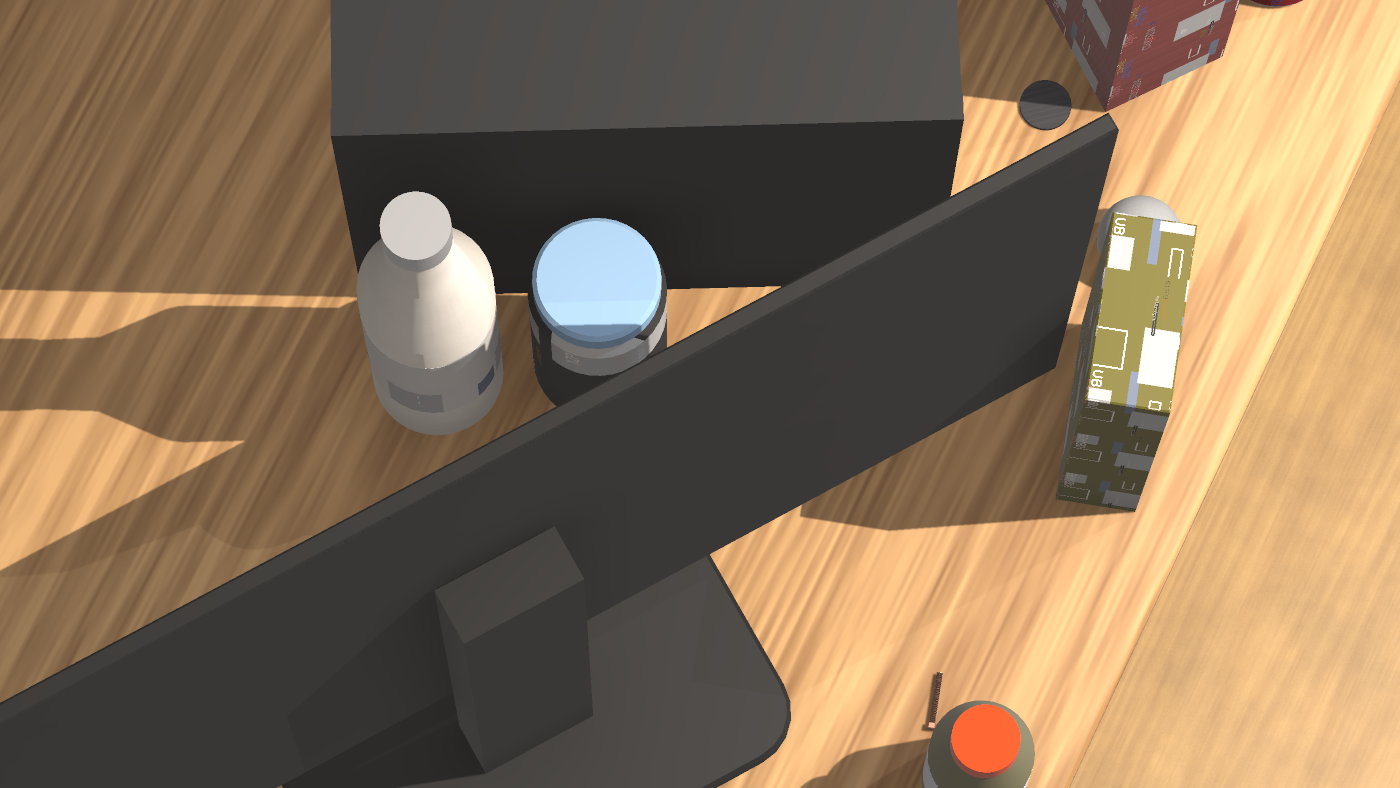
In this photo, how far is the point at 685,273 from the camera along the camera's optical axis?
7.976ft

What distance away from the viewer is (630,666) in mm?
2398

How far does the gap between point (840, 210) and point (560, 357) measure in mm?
140

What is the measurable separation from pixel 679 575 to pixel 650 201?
18.8 cm

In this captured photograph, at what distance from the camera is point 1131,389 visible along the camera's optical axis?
7.418ft

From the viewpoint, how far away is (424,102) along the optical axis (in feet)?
7.298

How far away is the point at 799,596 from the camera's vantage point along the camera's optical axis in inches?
95.17

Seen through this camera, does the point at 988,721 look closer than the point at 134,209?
Yes

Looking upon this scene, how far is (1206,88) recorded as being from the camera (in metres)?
2.482

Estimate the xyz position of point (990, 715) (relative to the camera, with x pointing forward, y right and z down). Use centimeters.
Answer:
(230.2, 12.6, 13.9)

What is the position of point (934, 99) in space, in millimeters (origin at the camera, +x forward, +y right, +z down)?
(2226, 98, -124)

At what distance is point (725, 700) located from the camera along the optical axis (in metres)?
2.394

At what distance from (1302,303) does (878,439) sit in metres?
1.135

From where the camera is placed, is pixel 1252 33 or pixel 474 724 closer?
pixel 474 724

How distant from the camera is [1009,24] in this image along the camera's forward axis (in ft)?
8.169

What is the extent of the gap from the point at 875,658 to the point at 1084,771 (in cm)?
93.2
